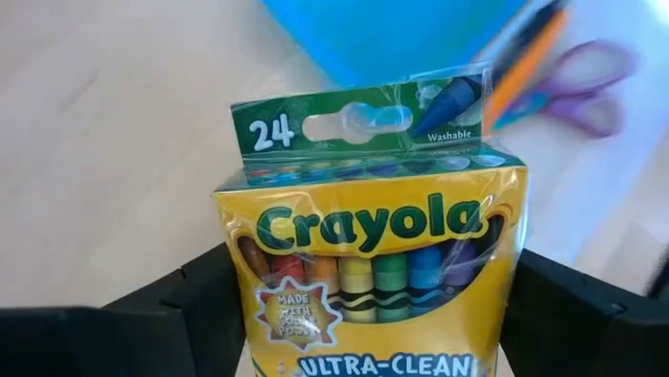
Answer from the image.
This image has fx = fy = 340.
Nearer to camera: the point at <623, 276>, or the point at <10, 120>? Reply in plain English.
Between the point at <623, 276> and the point at <10, 120>, the one that comes first in depth is the point at <10, 120>.
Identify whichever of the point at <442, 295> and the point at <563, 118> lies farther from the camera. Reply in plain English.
In terms of distance to the camera, between the point at <442, 295> and the point at <563, 118> the larger belongs to the point at <563, 118>.
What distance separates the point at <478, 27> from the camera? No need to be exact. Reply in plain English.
From the look of it, the point at <478, 27> is 24 centimeters from the camera.
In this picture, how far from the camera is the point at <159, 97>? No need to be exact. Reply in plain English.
The z-distance from the camera to the point at <159, 97> is 19 centimeters.
